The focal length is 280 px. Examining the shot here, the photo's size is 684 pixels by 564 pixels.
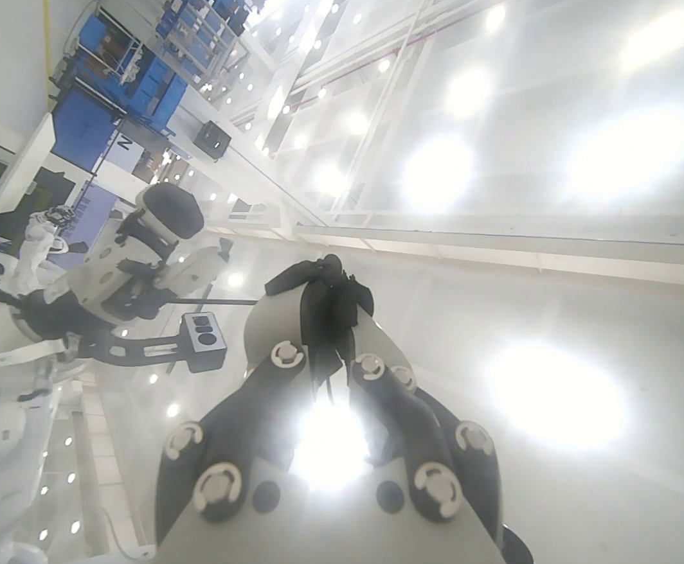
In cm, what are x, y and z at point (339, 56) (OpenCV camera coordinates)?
(-7.0, -434.0, 573.1)

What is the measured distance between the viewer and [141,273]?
0.222 metres

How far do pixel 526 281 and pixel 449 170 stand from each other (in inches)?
69.32

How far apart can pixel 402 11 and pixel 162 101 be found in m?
4.358

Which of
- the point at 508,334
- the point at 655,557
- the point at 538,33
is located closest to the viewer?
the point at 655,557

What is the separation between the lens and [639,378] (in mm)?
2157

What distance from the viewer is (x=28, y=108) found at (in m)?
3.638

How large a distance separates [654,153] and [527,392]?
2238 mm

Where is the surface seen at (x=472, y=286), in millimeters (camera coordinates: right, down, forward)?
(1461, 62, 3267)

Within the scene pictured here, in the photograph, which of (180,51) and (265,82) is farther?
(265,82)

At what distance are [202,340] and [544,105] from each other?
4327 mm

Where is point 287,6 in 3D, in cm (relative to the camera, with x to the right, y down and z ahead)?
(-101.5, -499.1, 541.3)

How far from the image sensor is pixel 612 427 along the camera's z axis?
2.129m

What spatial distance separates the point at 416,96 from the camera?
470.8 cm

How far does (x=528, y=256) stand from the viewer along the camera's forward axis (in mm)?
2818

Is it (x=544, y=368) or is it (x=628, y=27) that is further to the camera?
(x=628, y=27)

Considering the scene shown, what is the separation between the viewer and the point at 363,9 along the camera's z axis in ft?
18.537

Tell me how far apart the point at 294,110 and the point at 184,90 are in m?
2.200

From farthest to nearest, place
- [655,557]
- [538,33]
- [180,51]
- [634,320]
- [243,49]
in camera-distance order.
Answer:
1. [243,49]
2. [180,51]
3. [538,33]
4. [634,320]
5. [655,557]

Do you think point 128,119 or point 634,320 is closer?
point 634,320

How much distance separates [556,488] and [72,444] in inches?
275.96

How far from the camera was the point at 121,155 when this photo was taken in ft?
16.575

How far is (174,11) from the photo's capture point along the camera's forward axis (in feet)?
13.899
